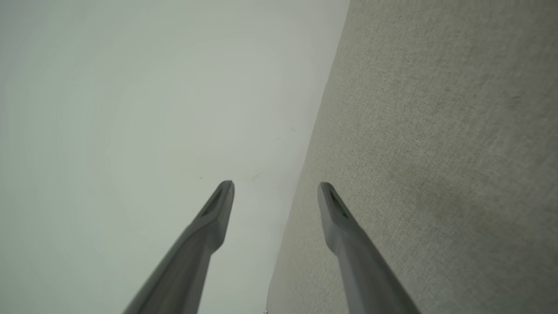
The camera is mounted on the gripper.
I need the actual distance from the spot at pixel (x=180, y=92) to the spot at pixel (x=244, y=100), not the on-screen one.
0.159 m
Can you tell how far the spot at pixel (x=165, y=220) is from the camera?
0.722 m
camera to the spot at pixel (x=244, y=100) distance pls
0.539 m
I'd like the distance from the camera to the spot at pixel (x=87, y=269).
0.824 m
